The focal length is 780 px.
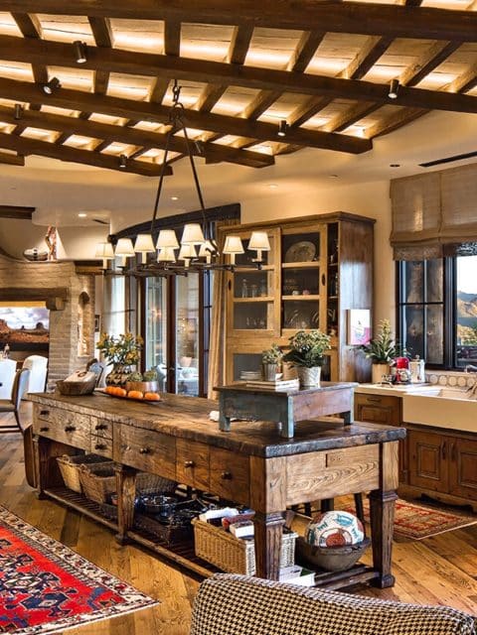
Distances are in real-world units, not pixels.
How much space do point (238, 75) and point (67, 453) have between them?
3.17m

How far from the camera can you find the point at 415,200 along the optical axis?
6594mm

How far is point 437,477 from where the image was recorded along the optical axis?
571 cm

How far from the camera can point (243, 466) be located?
3582 millimetres

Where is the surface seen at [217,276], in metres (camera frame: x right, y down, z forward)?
(-0.22, -0.42, 8.03)

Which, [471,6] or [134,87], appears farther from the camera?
[134,87]

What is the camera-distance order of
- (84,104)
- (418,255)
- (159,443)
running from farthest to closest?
(418,255), (84,104), (159,443)

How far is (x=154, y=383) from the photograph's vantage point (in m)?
5.32

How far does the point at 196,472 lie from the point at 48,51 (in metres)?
2.33

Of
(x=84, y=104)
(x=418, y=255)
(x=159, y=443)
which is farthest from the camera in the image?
(x=418, y=255)

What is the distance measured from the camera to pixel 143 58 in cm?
426

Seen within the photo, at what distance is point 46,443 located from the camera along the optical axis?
593 centimetres

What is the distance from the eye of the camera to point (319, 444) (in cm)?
359

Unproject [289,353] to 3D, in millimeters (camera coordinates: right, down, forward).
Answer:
(252, 179, 3861)

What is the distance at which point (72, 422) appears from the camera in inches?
209

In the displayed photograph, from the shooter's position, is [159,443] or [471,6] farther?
[159,443]

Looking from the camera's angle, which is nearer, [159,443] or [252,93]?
[159,443]

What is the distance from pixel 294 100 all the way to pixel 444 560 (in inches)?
122

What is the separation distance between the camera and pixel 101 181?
25.0ft

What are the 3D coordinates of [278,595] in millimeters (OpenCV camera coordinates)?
(76, 526, 1479)

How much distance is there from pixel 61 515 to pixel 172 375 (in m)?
3.83

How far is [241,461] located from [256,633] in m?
2.16

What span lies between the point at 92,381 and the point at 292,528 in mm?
1779
